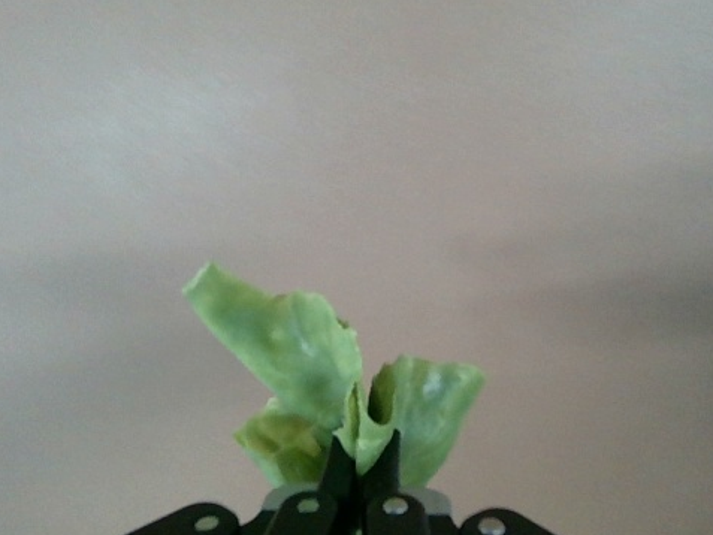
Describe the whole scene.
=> At the bottom of the view, the black jaws of a gripper are closed around pale green, leafy pieces that look like lettuce. The pieces spread out above the jaws to the left and right. Behind them is a plain, blurry beige-grey surface with soft shadows and no other objects in sight.
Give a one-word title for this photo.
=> Lettuce
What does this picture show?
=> A black gripper holds some crumpled green leafy material, which looks like lettuce, in front of a plain, blurry beige-grey background.
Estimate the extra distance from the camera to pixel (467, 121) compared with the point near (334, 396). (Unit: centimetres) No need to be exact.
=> About 19 cm.
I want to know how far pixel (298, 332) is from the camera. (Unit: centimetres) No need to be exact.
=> About 17 cm.
